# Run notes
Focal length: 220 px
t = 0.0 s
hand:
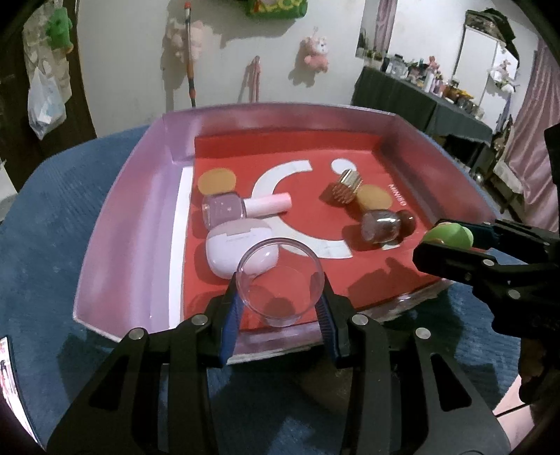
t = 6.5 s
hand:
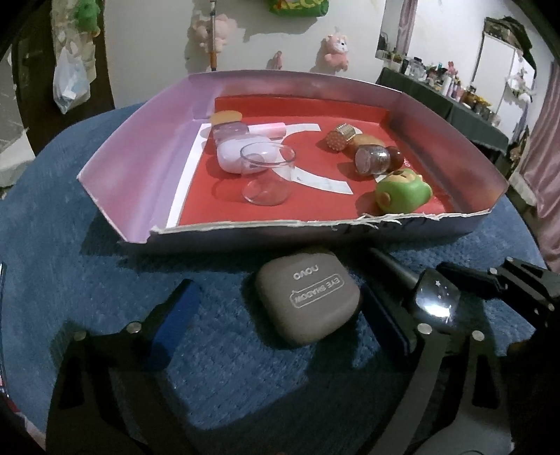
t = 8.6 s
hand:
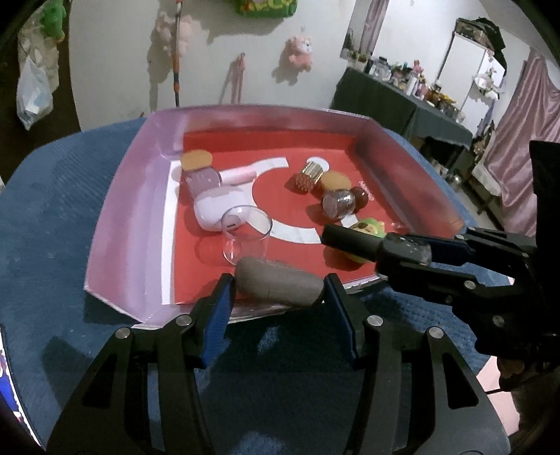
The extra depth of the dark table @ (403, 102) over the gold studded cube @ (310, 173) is 69.5 cm.
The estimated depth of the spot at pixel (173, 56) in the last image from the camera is 75.2 cm.
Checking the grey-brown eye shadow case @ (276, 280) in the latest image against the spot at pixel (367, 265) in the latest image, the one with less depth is the grey-brown eye shadow case @ (276, 280) in the latest image.
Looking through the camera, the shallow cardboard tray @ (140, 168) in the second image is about 13.4 cm away.
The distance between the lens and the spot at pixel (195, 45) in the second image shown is 85.5 cm.
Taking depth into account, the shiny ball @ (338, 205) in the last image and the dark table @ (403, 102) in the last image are 117.5 cm apart.
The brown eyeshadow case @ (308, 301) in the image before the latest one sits 9.8 cm from the camera.
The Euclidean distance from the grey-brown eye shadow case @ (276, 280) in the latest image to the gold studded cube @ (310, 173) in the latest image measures 16.0 cm.
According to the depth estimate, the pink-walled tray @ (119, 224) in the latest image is 12.8 cm from the camera.
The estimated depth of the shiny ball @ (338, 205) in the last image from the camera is 21.4 cm.
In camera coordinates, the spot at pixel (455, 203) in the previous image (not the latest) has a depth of 18.4 cm.
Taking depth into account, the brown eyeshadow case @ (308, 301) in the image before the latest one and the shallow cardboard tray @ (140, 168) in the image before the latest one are 14.6 cm apart.
